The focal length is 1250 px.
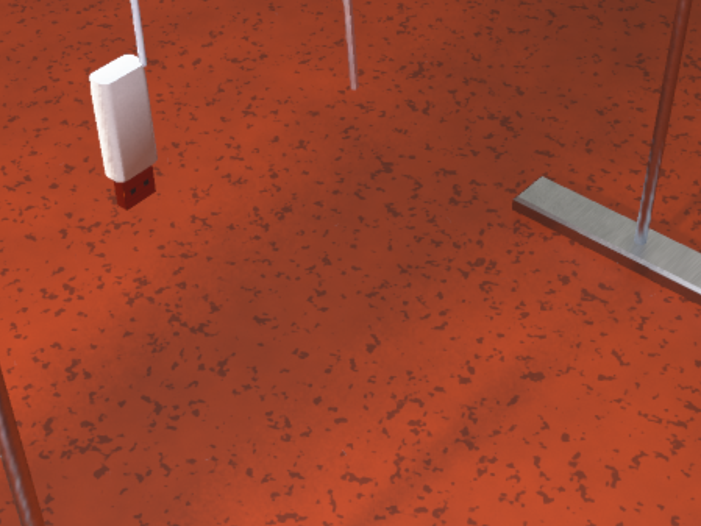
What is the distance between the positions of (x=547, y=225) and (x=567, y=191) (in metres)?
0.03

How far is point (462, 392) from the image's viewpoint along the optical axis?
664mm

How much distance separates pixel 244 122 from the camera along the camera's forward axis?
0.84 metres

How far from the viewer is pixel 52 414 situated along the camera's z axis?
0.66 m

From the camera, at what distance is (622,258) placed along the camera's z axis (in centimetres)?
73.0

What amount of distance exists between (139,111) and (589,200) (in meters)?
0.46

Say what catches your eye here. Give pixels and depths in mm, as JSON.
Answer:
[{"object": "USB stick", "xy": [125, 128], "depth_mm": 354}]

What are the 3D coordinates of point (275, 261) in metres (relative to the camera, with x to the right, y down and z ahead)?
(-0.044, -0.001, 0.741)

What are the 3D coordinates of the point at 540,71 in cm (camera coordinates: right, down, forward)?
(13.5, -13.6, 88.7)

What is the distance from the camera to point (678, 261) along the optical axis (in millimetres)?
720

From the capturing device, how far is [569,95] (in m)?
0.86

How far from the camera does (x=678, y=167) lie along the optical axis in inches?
31.62

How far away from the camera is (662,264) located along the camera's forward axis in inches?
28.27
